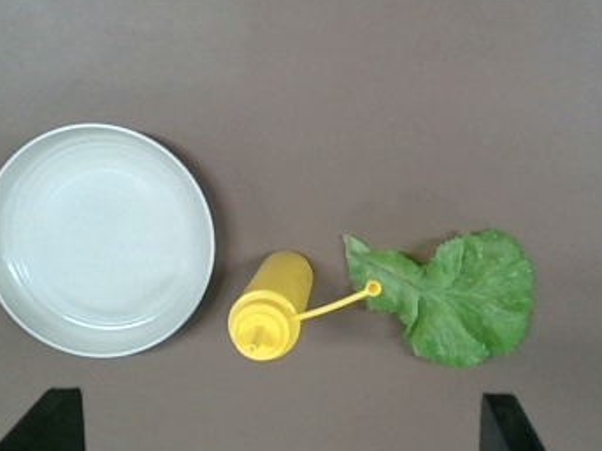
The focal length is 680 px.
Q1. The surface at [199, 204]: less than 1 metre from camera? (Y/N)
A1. Y

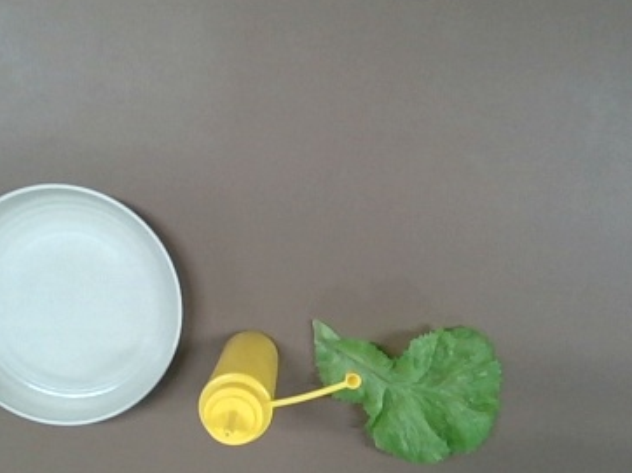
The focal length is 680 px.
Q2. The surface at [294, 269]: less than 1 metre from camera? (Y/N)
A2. Y

